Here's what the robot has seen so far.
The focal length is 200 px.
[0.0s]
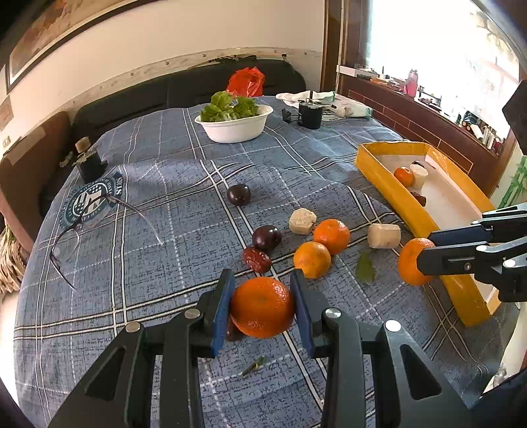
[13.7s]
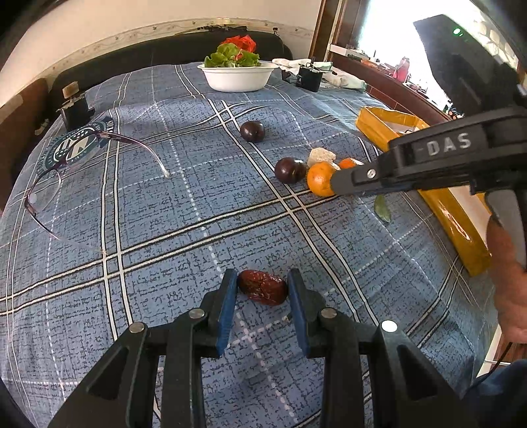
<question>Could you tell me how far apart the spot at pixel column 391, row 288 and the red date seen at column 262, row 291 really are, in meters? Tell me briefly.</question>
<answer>Around 0.110 metres, point to point.</answer>
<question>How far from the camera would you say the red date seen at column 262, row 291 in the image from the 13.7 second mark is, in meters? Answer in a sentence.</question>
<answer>The camera is 0.112 metres from the red date seen at column 262, row 291 in the image from the 13.7 second mark.</answer>
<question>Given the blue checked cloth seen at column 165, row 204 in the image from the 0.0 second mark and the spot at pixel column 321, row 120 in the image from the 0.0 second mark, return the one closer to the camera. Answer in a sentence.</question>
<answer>Pretty sure it's the blue checked cloth seen at column 165, row 204 in the image from the 0.0 second mark.</answer>
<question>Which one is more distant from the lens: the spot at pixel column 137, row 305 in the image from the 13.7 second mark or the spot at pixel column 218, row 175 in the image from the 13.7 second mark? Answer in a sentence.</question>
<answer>The spot at pixel column 218, row 175 in the image from the 13.7 second mark lies farther out.</answer>
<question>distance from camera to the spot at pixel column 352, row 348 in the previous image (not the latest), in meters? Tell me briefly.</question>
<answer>Approximately 0.056 metres.</answer>
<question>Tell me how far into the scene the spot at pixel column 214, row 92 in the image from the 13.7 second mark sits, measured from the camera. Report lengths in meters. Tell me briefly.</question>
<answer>About 0.305 metres.</answer>
